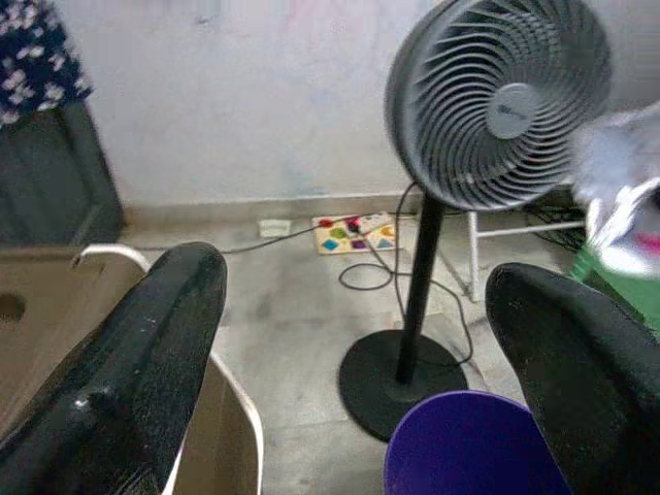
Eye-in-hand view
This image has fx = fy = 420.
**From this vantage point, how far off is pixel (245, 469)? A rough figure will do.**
It's 29 cm away.

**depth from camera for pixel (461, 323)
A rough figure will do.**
Pixel (461, 323) sits about 111 cm away.

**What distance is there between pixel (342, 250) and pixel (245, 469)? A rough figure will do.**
Looks like 105 cm.

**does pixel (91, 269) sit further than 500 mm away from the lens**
no

